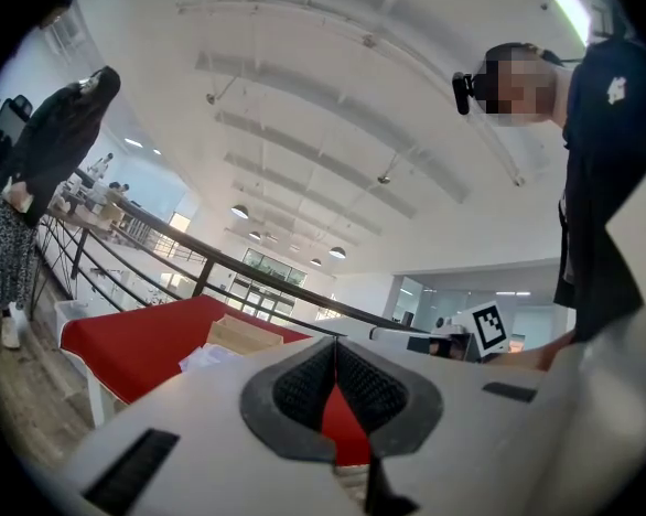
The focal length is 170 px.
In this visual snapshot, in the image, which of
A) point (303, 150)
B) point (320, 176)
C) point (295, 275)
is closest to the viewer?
point (303, 150)

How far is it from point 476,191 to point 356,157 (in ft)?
8.258

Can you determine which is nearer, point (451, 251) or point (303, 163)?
point (451, 251)

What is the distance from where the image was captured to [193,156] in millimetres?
3409

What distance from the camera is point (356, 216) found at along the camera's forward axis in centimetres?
511.3

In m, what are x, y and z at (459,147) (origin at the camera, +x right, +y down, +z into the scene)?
(2.077, -1.705, 1.778)

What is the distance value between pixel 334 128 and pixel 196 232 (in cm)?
587.2

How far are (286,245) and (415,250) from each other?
565.8 centimetres

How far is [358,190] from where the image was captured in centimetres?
405.0

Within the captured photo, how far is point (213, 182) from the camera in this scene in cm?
490.1

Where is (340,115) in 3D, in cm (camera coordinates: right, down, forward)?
(24.4, -227.0, 212.0)

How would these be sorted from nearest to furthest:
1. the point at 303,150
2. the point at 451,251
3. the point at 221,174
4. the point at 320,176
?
the point at 451,251, the point at 303,150, the point at 320,176, the point at 221,174

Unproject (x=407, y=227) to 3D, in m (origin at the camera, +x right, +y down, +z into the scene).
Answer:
(2.307, -0.828, 4.175)

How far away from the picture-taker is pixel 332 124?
100.47 inches

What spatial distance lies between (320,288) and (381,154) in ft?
20.298

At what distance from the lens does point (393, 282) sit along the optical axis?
4341 mm

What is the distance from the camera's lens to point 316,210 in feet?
18.406

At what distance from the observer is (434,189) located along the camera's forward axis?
9.413ft

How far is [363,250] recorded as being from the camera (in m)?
6.266

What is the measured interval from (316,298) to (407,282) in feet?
14.815

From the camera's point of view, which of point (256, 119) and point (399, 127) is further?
point (256, 119)

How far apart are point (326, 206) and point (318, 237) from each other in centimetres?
236.2

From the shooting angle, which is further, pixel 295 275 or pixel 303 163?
pixel 295 275
